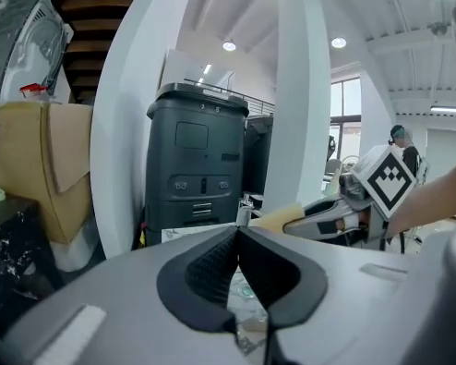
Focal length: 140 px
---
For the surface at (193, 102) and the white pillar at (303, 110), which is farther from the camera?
The surface at (193, 102).
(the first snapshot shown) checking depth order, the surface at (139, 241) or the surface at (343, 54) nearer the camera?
The surface at (139, 241).
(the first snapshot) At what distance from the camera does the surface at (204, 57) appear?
148.1 in.
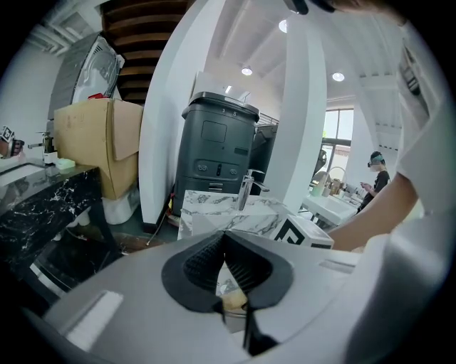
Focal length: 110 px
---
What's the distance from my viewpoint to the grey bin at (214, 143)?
26.9 in.
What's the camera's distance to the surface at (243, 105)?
23.9 in.
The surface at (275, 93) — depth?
142.1 in.
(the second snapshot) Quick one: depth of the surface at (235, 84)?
132.7 in.
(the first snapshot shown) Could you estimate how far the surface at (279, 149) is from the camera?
26.9 in.
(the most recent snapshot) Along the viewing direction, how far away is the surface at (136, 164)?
20.6 in.
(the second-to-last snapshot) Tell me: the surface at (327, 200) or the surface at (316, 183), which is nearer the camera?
The surface at (327, 200).
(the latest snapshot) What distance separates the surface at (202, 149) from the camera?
26.6 in.
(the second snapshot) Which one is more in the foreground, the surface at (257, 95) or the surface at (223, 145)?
The surface at (223, 145).
